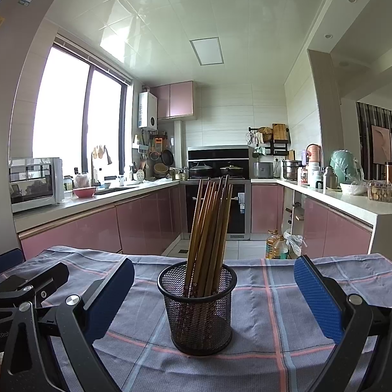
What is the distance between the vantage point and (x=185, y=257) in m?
2.097

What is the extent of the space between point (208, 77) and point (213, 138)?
0.956 meters

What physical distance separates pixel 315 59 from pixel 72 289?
2.394 m

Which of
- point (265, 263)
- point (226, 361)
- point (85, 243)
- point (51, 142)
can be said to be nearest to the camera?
point (226, 361)

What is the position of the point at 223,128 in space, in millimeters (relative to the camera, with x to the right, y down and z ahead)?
(406, -1043, 2882)

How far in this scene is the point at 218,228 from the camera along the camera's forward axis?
0.252m

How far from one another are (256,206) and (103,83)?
8.025ft

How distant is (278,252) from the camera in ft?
5.488

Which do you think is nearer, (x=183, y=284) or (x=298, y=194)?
(x=183, y=284)

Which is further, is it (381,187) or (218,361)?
(381,187)

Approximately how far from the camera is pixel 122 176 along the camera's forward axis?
91.70 inches

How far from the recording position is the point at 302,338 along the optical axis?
177mm

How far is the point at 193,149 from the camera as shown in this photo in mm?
2943

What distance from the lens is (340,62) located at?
1.504 metres

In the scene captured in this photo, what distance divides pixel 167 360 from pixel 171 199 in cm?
222.9

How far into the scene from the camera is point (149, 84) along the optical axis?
104.10 inches

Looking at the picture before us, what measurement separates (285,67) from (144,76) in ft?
6.248

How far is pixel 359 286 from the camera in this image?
0.791 ft

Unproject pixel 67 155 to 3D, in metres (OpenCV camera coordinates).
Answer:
(-1.198, -0.385, 1.528)

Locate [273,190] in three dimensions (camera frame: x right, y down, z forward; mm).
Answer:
(941, -78, 2289)

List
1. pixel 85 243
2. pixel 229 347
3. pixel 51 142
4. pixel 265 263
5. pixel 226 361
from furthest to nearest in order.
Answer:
pixel 51 142, pixel 85 243, pixel 265 263, pixel 229 347, pixel 226 361

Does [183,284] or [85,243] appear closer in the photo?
[183,284]

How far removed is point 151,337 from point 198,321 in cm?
9.6
